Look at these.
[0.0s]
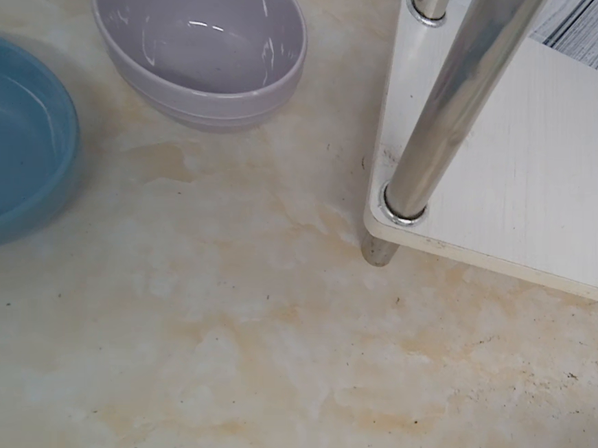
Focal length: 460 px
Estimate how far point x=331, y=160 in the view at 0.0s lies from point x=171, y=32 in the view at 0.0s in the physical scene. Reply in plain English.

Looks like 123 millimeters.

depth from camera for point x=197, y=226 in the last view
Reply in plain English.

It's roughly 322 millimeters from the lens.

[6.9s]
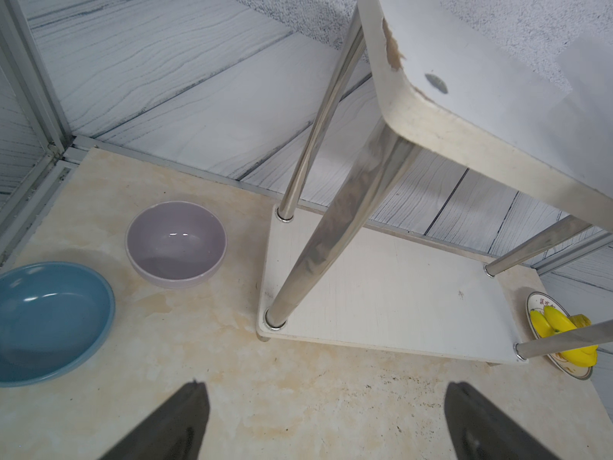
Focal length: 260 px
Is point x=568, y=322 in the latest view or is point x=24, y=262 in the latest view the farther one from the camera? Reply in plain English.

That would be point x=568, y=322 in the latest view.

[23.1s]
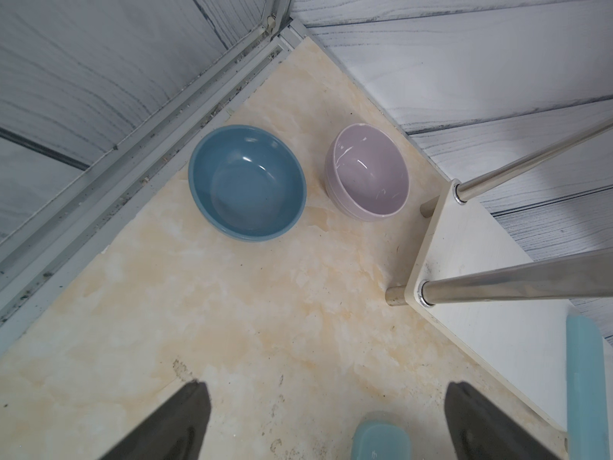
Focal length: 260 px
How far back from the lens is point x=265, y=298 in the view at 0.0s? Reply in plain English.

Around 305 millimeters.

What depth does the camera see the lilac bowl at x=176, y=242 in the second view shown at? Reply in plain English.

Roughly 371 millimeters from the viewpoint.

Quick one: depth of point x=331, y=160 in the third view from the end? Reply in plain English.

Looks like 358 millimeters.

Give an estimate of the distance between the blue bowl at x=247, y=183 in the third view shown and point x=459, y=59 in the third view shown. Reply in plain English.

Best guess: 329 millimeters.

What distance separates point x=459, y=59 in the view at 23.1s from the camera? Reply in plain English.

It's roughly 354 millimeters from the lens.

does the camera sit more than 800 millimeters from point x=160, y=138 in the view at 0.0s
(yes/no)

No.

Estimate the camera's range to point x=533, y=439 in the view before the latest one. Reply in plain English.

Maybe 58 millimeters.

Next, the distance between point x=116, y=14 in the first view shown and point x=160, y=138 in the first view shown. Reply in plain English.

Best guess: 66 millimeters.

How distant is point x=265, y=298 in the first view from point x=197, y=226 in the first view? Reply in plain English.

60 millimeters

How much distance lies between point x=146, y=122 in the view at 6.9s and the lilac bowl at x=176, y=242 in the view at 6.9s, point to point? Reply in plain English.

About 201 millimeters apart.

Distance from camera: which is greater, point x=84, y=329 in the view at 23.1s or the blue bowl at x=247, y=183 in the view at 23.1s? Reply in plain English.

The blue bowl at x=247, y=183 in the view at 23.1s is further away.

